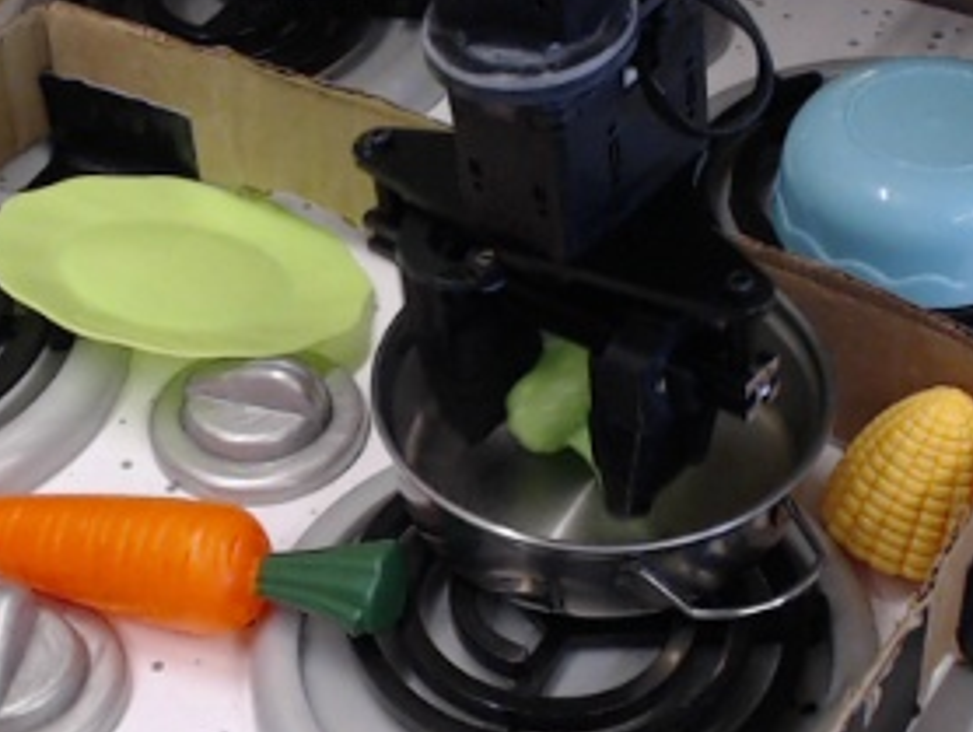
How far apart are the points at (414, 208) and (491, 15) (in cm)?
7.3
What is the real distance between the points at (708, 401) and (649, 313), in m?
0.021
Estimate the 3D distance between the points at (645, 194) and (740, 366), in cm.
4.0
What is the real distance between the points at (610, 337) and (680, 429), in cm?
3.3
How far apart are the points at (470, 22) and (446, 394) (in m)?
0.104
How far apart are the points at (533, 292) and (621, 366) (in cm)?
3.1
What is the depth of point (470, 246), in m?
0.446
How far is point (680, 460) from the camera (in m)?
0.455
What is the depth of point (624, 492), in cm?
44.1
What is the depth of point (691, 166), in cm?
42.6
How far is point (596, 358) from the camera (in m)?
0.417
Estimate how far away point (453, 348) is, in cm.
45.4
